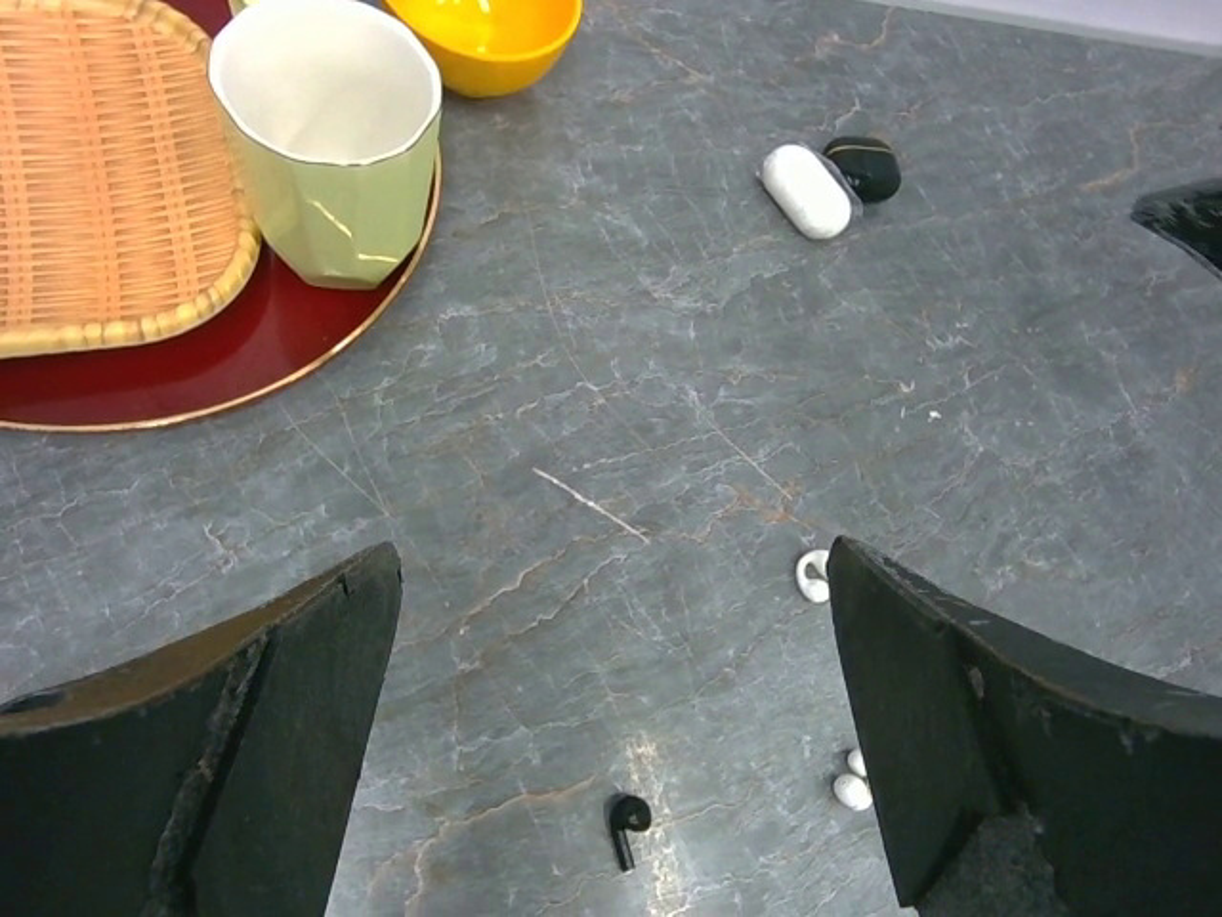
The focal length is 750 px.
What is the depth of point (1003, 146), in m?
0.572
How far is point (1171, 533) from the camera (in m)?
0.489
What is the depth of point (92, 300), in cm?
32.3
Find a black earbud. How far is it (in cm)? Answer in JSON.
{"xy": [631, 812], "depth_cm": 33.1}
